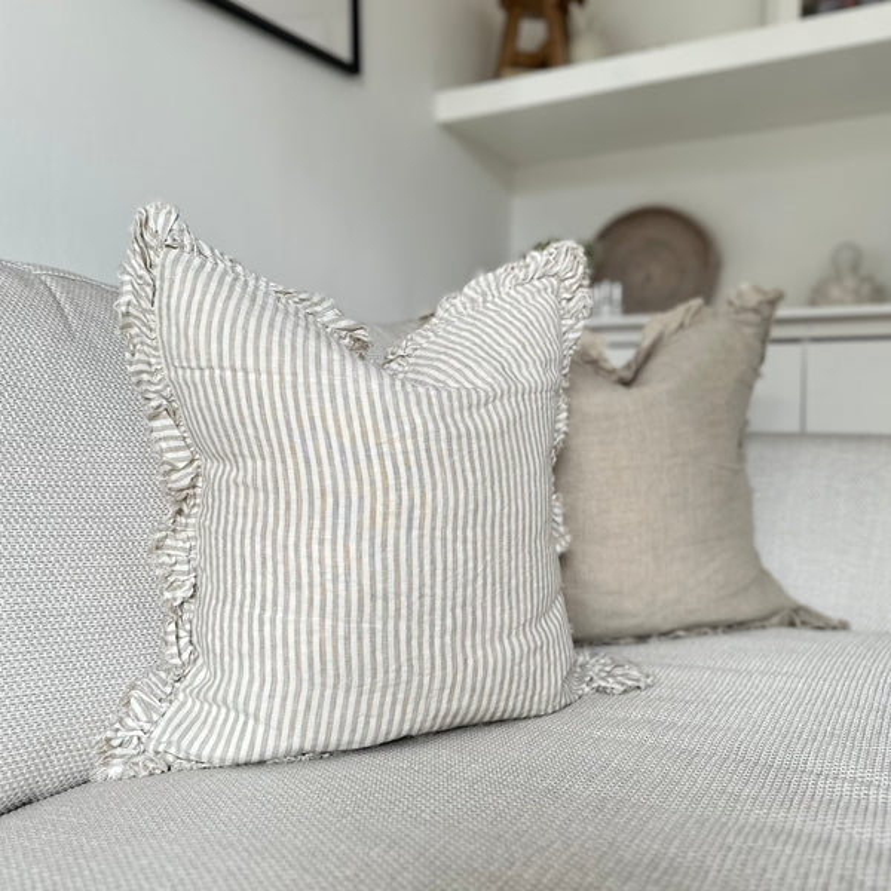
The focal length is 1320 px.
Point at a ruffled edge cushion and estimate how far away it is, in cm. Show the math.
Location: (189, 475)
Edge pixels: (95, 774), (559, 244)
Size in the image = sqrt((559 - 95)**2 + (774 - 244)**2) = 704 px
Actual size ~ 76.8 cm
Distance from the camera = focal length * actual size / size in the image = 1320 * 76.8 / 704 = 144.0 cm
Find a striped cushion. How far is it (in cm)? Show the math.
Location: (348, 508)
Edge pixels: (321, 749), (361, 330)
Size in the image = sqrt((361 - 321)**2 + (749 - 330)**2) = 421 px
Actual size ~ 44.9 cm
Distance from the camera = focal length * actual size / size in the image = 1320 * 44.9 / 421 = 140.8 cm
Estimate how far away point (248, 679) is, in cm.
138.9
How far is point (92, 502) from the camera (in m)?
1.449
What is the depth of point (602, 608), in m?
1.671
